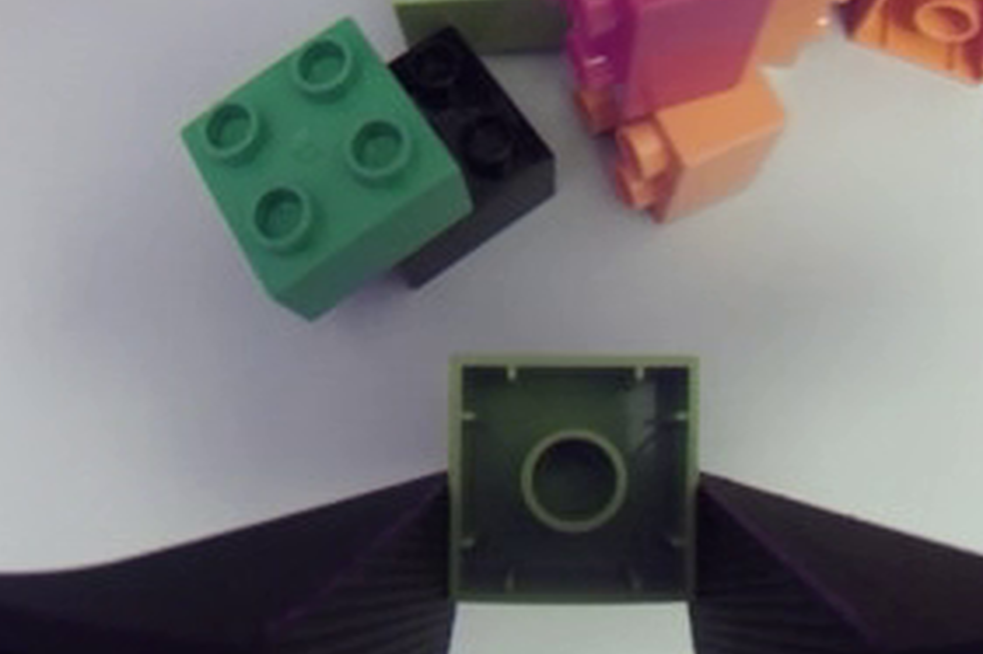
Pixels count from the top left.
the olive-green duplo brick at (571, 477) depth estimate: 3.8 inches
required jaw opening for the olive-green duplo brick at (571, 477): 1.2 inches
